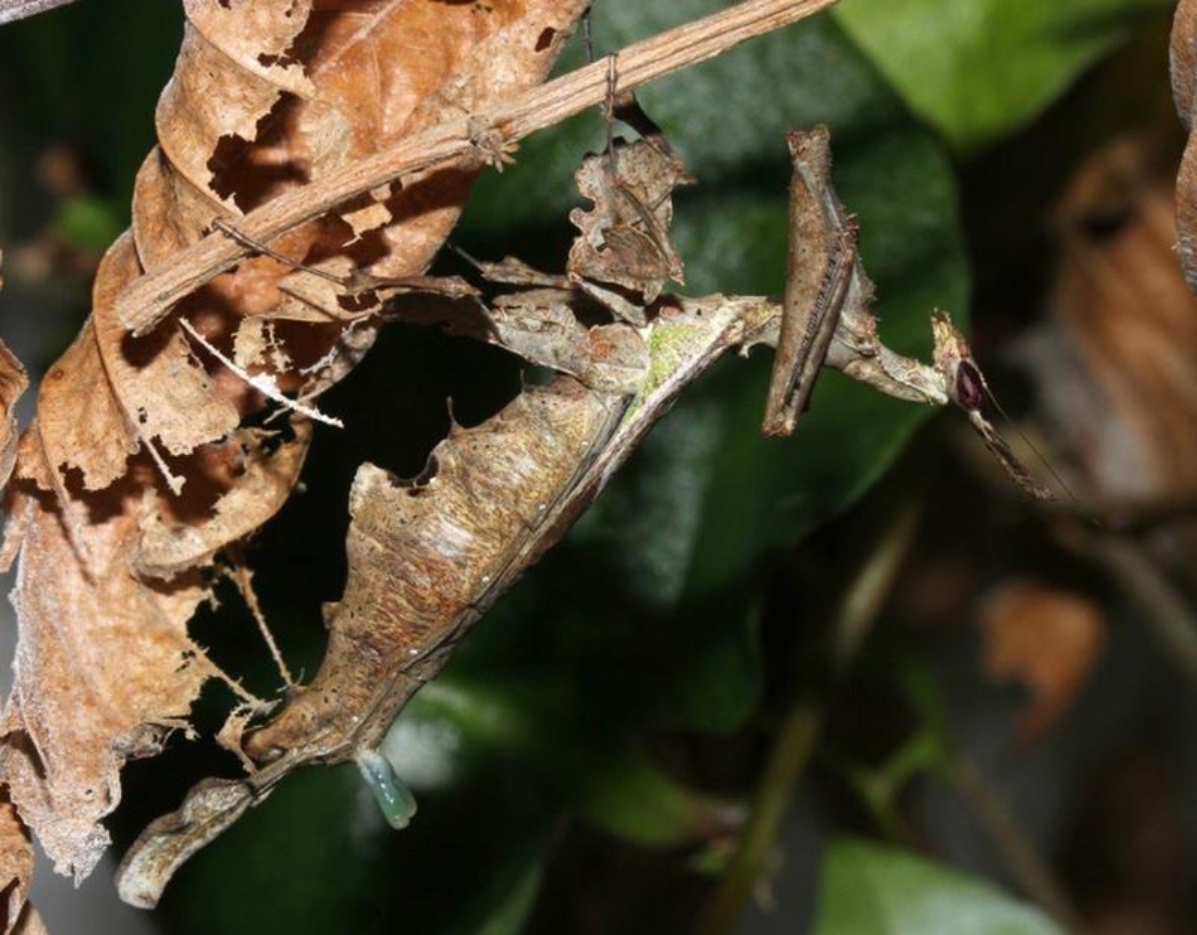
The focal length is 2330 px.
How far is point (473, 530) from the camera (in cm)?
11.6
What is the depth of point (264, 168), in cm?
11.3
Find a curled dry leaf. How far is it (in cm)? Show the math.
Location: (1042, 647)
Opposite edges: (1033, 582), (1051, 726)
Apparent size = √((1051 - 1033)² + (726 - 582)²) = 145 px
Actual size ≈ 1.2 cm
Distance from the camera = focal length × actual size / apparent size = 2330 × 1.2 / 145 = 19.3 cm
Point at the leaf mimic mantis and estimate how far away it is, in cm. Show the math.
Location: (552, 457)
Opposite edges: (118, 883), (837, 202)
Apparent size = √((837 - 118)² + (883 - 202)²) = 990 px
Actual size ≈ 5.0 cm
Distance from the camera = focal length × actual size / apparent size = 2330 × 5.0 / 990 = 11.8 cm
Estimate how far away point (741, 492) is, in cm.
13.4
